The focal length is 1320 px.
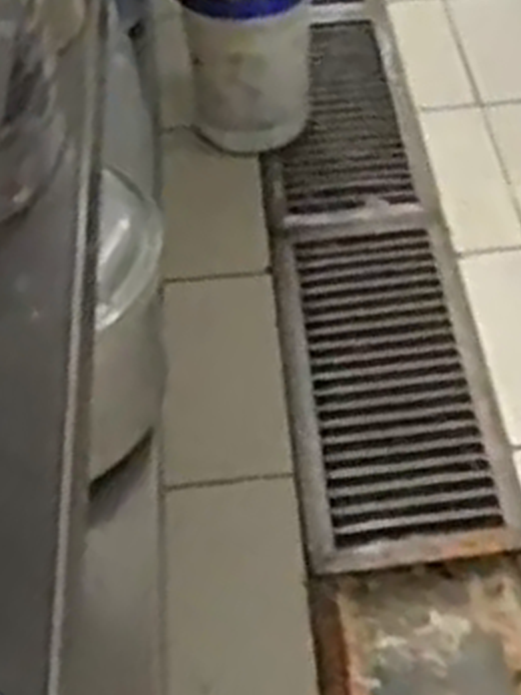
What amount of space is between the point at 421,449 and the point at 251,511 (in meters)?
0.19

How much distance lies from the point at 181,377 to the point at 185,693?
32.1 centimetres

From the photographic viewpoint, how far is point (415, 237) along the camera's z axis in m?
1.57

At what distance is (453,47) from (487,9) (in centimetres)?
12.4

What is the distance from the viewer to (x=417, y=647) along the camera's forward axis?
119.1cm

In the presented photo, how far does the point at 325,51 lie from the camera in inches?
76.54

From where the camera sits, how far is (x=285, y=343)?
1.44m

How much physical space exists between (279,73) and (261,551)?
630mm

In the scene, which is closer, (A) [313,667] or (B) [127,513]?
(B) [127,513]

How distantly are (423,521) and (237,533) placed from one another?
0.584 ft

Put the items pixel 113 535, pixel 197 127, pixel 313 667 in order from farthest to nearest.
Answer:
pixel 197 127
pixel 313 667
pixel 113 535

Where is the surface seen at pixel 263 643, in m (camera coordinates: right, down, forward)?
(0.004, 0.260, 1.199)

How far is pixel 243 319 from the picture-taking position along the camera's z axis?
1.45 m

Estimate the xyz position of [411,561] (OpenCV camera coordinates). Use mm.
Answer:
(142, 199, 1246)

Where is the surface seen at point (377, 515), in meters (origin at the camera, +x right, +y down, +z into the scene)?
(0.113, 0.161, 1.284)

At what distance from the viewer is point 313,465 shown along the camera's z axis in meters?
1.32

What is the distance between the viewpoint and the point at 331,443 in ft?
4.41

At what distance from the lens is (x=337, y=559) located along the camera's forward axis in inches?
49.01

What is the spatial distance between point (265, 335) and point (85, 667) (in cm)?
62.0

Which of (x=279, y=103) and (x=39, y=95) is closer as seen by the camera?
(x=39, y=95)

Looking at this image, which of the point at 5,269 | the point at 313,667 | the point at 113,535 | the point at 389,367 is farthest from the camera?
the point at 389,367

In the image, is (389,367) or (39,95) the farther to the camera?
(389,367)

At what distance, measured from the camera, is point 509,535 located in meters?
1.25
